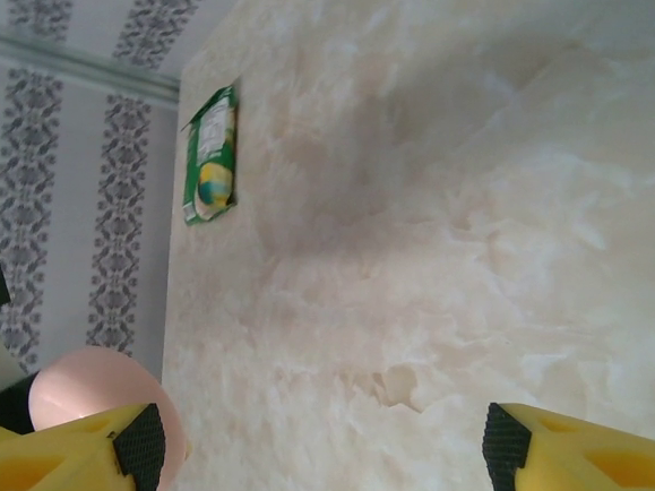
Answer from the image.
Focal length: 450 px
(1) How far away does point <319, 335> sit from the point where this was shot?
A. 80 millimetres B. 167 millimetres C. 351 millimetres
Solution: C
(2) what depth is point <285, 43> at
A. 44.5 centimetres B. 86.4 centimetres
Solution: A
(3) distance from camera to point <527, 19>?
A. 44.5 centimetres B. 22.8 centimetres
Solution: B
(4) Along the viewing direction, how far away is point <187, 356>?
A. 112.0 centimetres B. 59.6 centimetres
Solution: B
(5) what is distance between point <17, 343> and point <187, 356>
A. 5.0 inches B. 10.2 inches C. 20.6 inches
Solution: B
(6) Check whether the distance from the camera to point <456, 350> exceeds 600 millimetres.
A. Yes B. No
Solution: B
